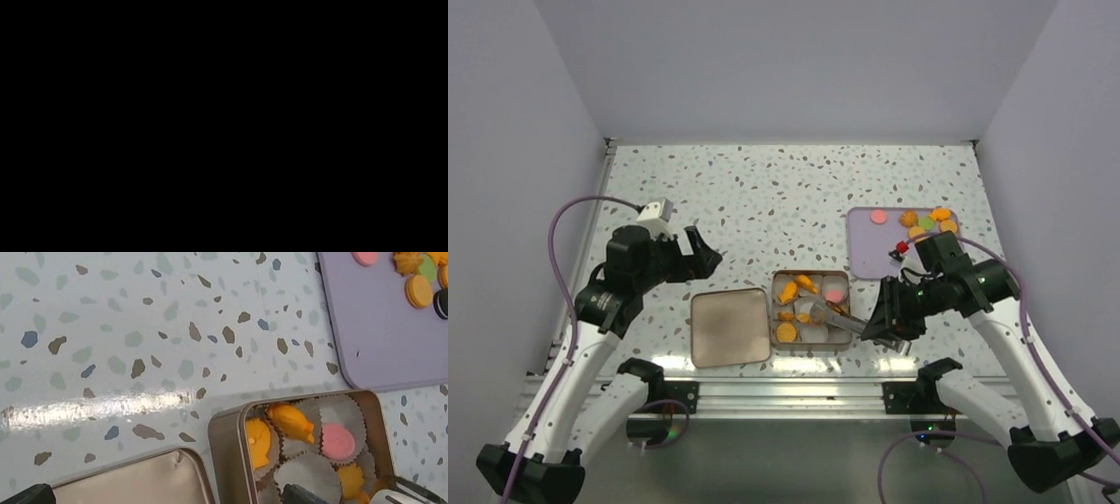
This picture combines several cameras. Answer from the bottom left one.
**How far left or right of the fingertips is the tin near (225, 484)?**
right 0.043 meters

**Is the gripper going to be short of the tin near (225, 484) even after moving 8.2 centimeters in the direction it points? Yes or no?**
yes

